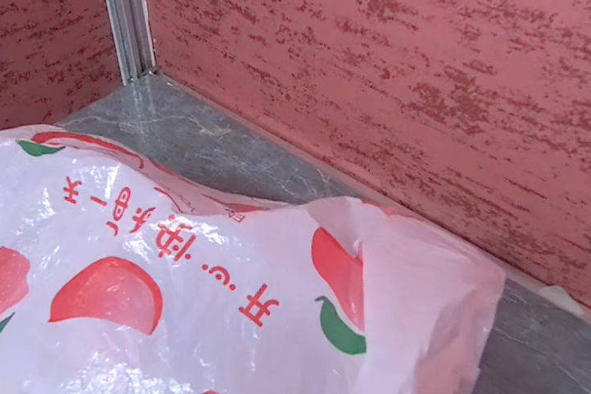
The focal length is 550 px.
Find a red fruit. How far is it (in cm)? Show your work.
Position in the image: (112, 293)
Endpoints: (105, 319), (112, 257)
Size in pixels = √((112 − 105)² + (319 − 257)²) = 62 px
Actual size ≈ 2.7 cm
Depth = focal length × actual size / size in pixels = 550 × 2.7 / 62 = 24.0 cm
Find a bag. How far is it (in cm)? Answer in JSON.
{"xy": [122, 340], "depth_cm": 24.6}
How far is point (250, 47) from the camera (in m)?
0.599
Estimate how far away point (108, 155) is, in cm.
27.4
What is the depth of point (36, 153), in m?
0.286
